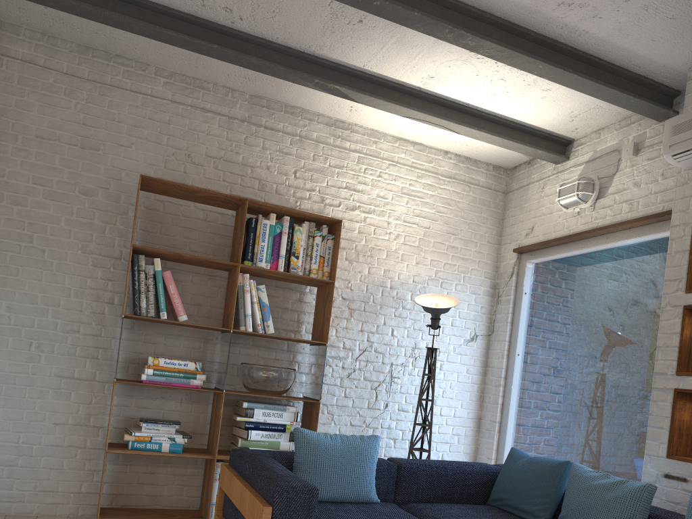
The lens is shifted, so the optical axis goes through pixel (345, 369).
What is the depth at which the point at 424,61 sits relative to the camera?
3.52m

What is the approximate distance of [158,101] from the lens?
396 centimetres

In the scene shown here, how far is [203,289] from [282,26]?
171cm

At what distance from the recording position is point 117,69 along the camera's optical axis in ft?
12.7

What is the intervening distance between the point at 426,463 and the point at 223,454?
1336mm

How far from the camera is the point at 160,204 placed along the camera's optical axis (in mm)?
3981

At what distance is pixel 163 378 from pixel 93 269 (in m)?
0.88

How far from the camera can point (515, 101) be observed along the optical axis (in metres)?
3.86

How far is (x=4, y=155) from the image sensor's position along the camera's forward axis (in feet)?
11.9

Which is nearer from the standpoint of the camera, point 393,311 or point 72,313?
point 72,313

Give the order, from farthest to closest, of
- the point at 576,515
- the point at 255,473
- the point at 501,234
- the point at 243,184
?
the point at 501,234 → the point at 243,184 → the point at 576,515 → the point at 255,473

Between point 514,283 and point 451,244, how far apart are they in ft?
1.98

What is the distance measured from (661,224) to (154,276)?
3.12 m

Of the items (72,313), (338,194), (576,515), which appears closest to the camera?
(576,515)

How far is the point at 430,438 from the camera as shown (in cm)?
433

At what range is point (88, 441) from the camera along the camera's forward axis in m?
3.87

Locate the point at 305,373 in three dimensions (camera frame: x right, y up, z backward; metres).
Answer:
(-0.31, -0.03, -4.40)

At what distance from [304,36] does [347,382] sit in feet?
7.62

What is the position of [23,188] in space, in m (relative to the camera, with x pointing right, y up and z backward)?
(-2.01, 1.13, -3.68)

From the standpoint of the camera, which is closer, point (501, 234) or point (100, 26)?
point (100, 26)

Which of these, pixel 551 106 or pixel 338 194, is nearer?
pixel 551 106

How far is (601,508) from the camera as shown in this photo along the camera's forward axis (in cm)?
295

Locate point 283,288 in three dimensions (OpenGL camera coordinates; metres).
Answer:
(-0.46, 0.59, -4.32)
